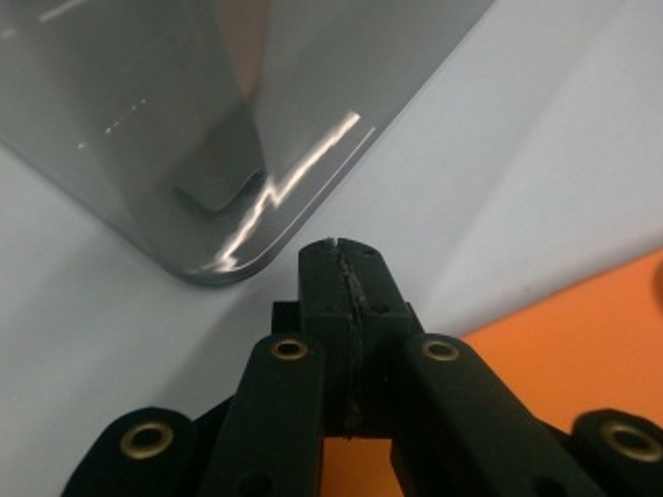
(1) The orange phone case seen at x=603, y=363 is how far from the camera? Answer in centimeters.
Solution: 9.9 centimeters
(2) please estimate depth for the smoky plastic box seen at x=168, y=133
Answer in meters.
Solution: 0.139 meters
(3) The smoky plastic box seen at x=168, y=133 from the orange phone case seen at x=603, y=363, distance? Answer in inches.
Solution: 5.2 inches
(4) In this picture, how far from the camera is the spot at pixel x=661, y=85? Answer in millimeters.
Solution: 171 millimeters
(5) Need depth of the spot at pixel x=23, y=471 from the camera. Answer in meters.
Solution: 0.097 meters
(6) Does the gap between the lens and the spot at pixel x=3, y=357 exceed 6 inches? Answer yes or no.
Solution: no
